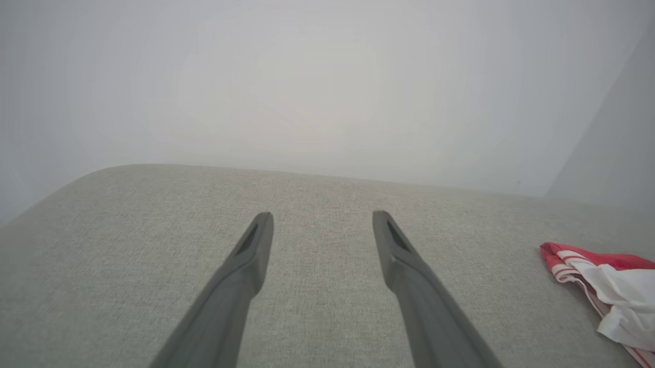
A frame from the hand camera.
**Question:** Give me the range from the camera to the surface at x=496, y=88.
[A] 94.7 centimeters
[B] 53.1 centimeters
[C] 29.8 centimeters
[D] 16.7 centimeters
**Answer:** B

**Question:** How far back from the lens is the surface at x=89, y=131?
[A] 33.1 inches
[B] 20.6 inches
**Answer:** B

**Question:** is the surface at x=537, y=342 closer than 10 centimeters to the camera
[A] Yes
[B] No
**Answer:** B

